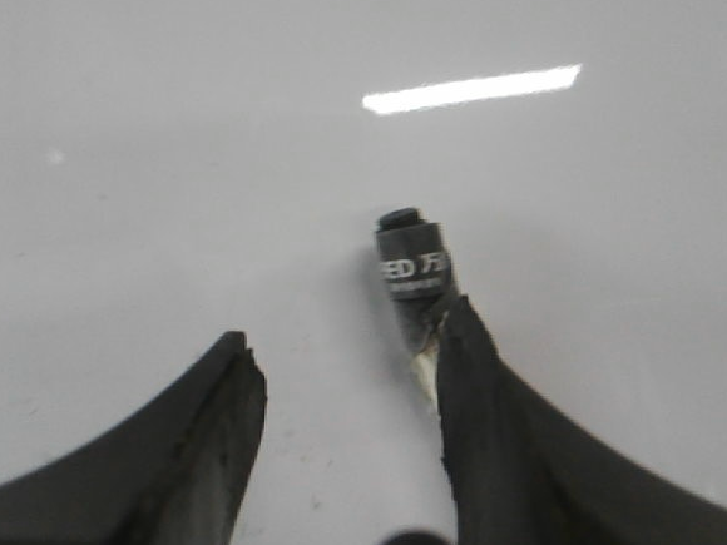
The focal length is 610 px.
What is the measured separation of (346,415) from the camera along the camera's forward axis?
21.6cm

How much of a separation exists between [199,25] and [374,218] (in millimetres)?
79

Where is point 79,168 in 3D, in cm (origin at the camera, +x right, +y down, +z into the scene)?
(-8.8, -3.2, 18.9)

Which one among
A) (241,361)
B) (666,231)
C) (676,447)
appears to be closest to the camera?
(241,361)

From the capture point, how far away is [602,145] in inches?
7.75

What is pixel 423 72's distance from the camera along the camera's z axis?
18.8 centimetres

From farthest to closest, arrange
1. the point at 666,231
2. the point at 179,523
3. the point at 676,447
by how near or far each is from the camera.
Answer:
the point at 676,447
the point at 666,231
the point at 179,523

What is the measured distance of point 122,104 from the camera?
185mm

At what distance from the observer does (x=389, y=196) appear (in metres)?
0.20

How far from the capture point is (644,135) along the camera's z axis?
197 millimetres

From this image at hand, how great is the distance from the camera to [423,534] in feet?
0.75

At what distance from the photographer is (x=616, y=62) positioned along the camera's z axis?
0.626 ft

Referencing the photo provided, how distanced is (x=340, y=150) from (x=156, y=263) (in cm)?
7.0

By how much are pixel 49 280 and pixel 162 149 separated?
0.06 m

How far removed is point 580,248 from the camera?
0.20 metres

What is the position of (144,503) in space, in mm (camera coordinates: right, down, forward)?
(-23, 24, 66)

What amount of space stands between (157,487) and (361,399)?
0.15 meters

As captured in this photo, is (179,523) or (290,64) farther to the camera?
(290,64)

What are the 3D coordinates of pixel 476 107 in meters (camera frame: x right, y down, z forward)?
(0.036, -0.052, 0.192)

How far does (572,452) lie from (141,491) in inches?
2.07

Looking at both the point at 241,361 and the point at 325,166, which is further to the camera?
the point at 325,166

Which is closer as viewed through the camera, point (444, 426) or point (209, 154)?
point (444, 426)
